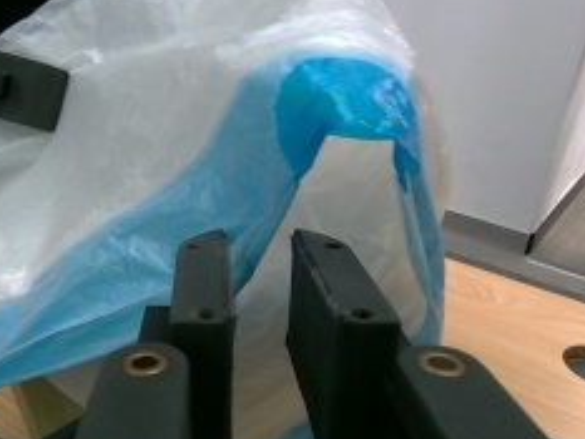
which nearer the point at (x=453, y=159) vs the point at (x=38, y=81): point at (x=38, y=81)
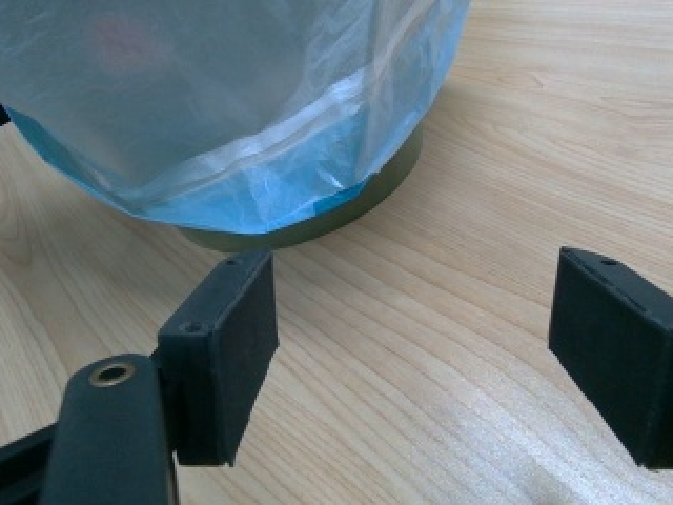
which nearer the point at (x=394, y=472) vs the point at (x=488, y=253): point at (x=394, y=472)
